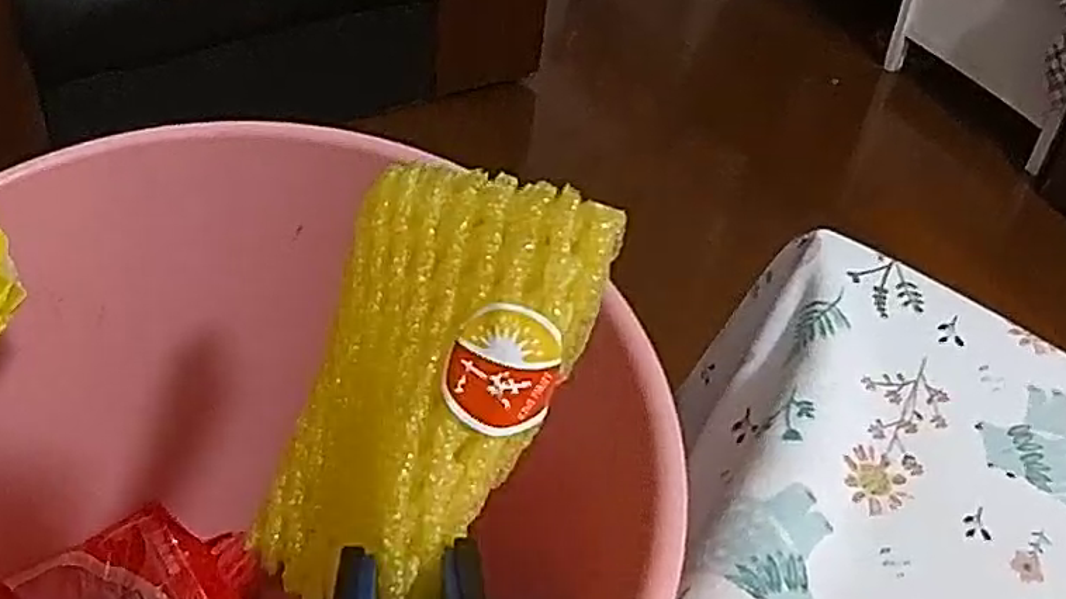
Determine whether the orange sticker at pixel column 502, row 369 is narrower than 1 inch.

Yes

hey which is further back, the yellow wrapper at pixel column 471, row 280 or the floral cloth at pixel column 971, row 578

The more distant is the floral cloth.

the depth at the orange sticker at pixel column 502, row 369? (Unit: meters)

0.115 meters.

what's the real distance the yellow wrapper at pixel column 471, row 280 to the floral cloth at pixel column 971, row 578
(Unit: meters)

I get 0.164 meters.

